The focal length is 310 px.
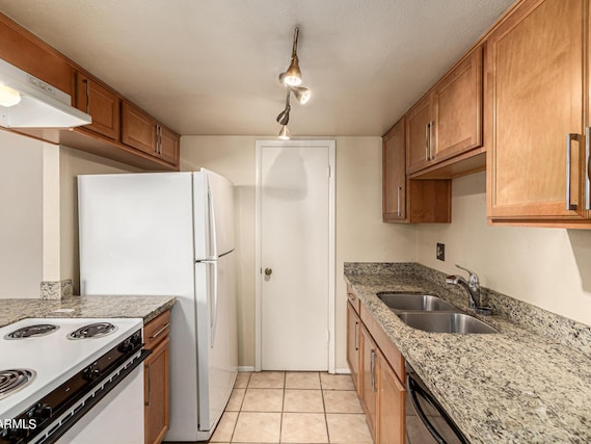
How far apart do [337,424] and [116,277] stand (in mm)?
1842

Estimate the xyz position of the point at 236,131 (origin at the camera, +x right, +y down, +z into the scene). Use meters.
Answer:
(-0.54, -0.82, 2.85)

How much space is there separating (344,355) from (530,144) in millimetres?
2511

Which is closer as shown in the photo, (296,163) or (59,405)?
(59,405)

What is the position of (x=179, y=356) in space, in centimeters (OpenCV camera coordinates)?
(-75, 87, 203)

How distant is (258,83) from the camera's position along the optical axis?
71.6 inches

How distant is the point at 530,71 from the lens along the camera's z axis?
1078mm

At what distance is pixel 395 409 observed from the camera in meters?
1.45

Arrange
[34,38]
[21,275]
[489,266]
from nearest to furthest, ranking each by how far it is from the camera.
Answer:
[34,38]
[489,266]
[21,275]

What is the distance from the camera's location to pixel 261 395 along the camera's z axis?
262cm

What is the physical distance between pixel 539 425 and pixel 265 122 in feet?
7.78

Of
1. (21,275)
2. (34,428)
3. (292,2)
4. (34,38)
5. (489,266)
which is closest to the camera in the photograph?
(34,428)

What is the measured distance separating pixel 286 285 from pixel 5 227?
7.80 ft

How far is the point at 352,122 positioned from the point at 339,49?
1131 mm

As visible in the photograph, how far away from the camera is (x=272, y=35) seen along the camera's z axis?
135cm

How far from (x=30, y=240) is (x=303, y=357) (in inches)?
101

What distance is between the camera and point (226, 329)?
8.14 ft

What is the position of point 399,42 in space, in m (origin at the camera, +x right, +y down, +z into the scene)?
(0.47, -0.81, 1.41)

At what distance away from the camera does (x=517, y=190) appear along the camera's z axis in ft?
3.74

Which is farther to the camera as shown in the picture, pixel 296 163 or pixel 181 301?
pixel 296 163

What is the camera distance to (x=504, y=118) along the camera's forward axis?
121 centimetres

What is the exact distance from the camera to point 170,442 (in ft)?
6.76

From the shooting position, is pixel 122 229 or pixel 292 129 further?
pixel 292 129
